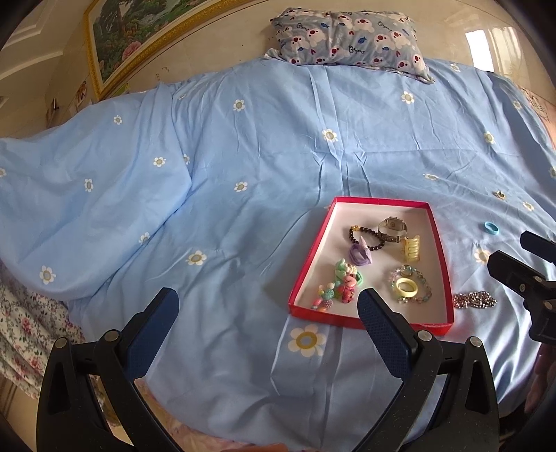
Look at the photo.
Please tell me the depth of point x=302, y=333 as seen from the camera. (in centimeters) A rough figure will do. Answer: 24
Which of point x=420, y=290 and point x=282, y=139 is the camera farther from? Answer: point x=282, y=139
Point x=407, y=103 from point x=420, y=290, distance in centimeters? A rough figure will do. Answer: 61
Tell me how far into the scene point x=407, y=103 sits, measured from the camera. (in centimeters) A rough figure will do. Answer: 49
